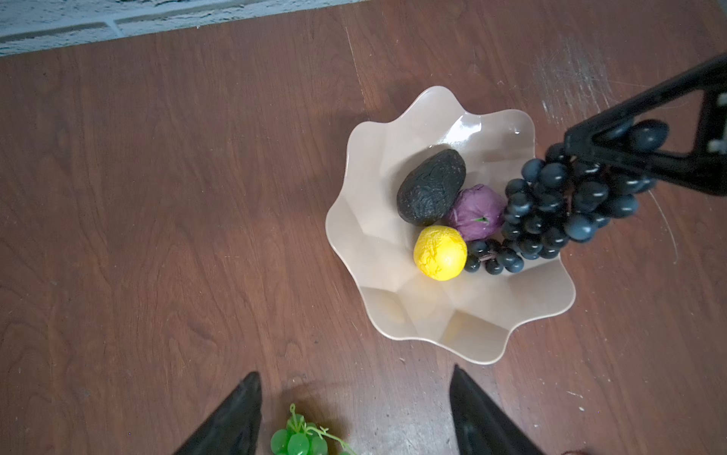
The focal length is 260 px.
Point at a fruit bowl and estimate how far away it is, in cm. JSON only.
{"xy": [465, 313], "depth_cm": 26.7}
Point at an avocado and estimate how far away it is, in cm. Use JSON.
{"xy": [430, 187], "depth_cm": 25.3}
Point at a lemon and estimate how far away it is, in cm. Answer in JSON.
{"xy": [440, 248], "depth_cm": 25.5}
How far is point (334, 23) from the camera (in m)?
0.347
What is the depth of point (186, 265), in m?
0.283
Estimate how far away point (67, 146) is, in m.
0.297
